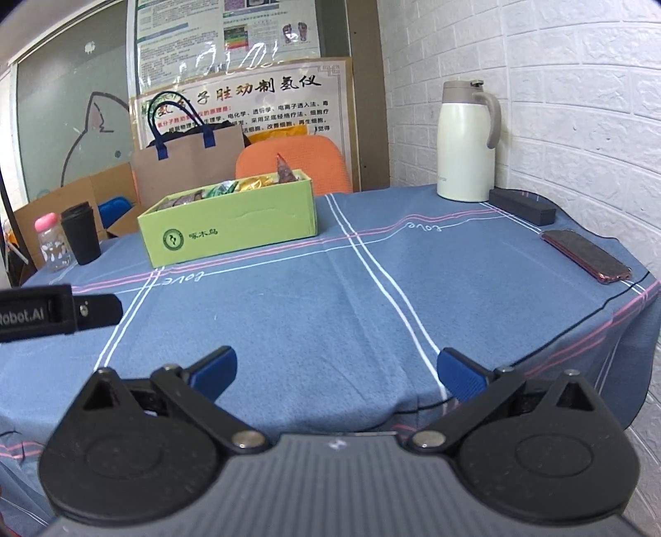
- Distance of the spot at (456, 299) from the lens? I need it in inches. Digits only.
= 11.5
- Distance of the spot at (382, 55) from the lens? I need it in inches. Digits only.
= 41.7
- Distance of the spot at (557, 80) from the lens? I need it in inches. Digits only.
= 14.1
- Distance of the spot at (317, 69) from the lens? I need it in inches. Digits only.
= 41.5
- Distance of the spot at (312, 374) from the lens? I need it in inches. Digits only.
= 8.9
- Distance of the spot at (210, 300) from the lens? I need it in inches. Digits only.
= 13.2
